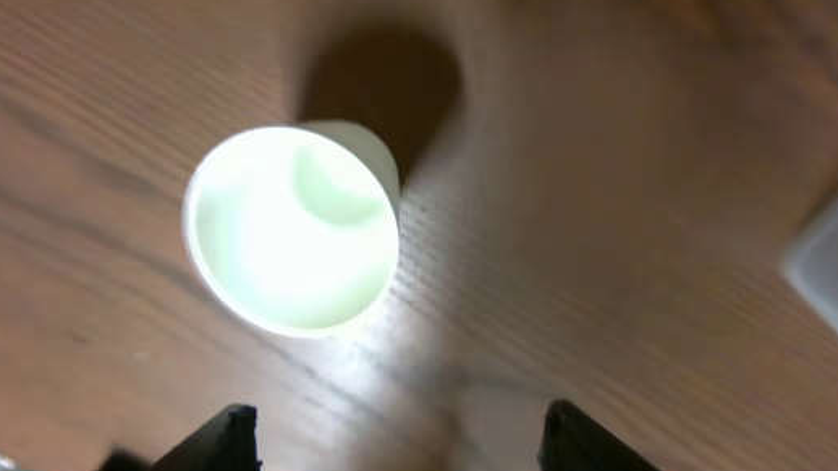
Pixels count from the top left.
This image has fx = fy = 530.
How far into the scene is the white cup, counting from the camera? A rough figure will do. 27 centimetres.
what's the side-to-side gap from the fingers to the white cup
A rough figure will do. 5 centimetres left.
